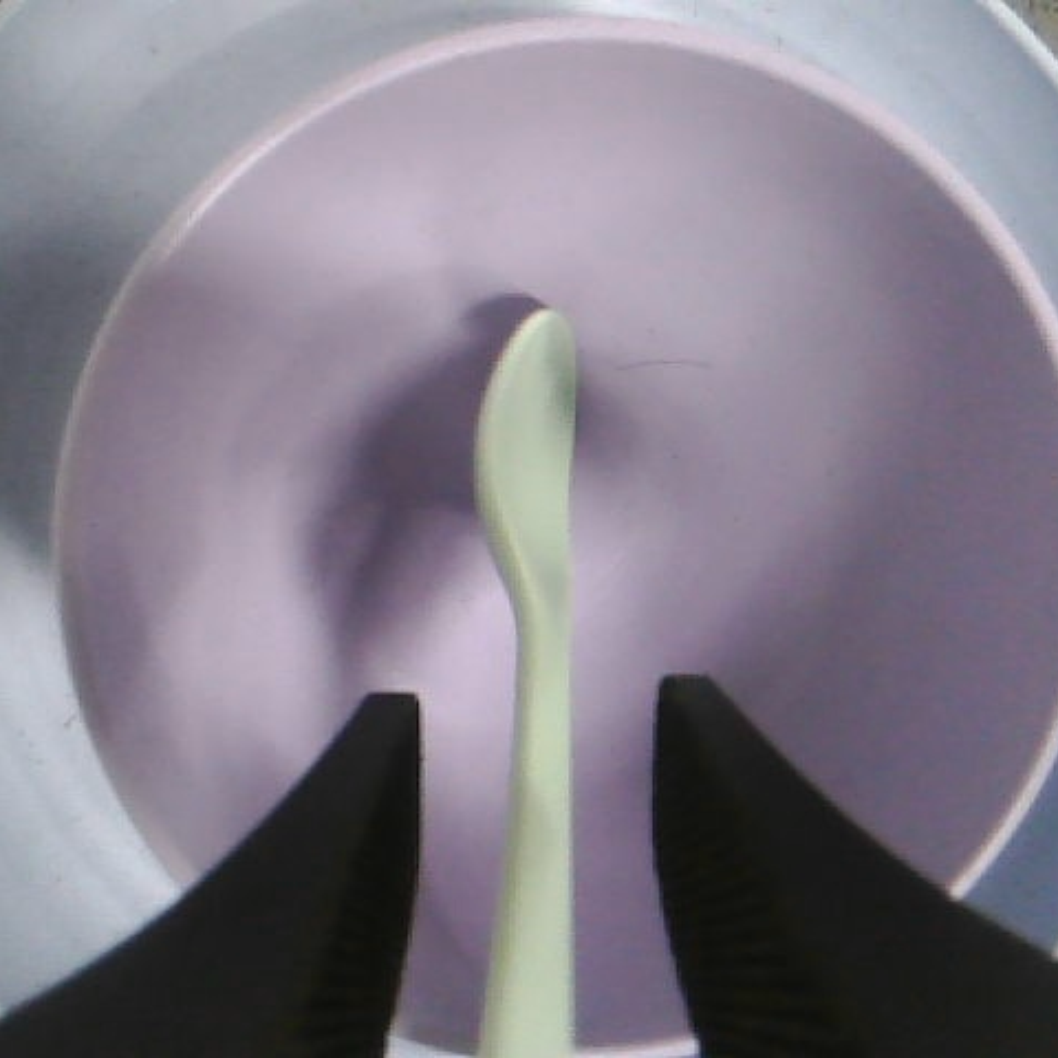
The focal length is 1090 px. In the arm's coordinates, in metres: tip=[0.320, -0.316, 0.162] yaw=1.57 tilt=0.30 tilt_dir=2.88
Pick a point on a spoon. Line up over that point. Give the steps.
Spoon: pixel (530, 397)
Where the gripper would land: (522, 703)
Offset right in the image ≈ 0.004 m
Offset up in the image ≈ 0.038 m
Image right, in the arm's axes = (cos(yaw), sin(yaw)) = (cos(1.57), sin(1.57)) = (0.001, 1.000)
Image up, in the arm's axes = (-sin(yaw), cos(yaw)) = (-1.000, 0.001)
Move = offset right × image right + offset up × image up = 0.004 × (0.001, 1.000) + 0.038 × (-1.000, 0.001) = (-0.038, 0.004) m
New position = tip + move = (0.320, -0.316) + (-0.038, 0.004) = (0.282, -0.312) m
Length of the move = √((-0.038)² + 0.004²) = 0.038 m
Lined up before the move (within 0.02 m)? 0.038 ≥ 0.02, so no
